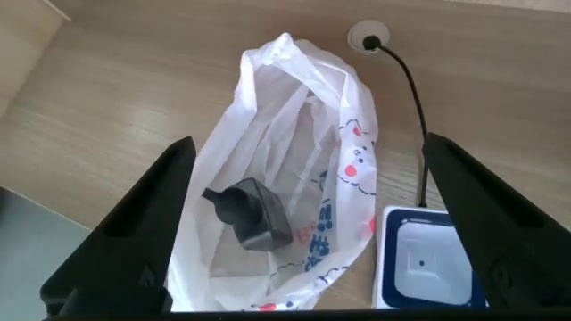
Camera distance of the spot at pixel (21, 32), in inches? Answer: 19.9 in
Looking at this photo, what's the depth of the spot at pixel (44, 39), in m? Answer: 0.525 m
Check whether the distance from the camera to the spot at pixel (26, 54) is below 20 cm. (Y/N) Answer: N
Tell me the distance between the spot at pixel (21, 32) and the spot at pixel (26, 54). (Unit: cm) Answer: 3.7 cm
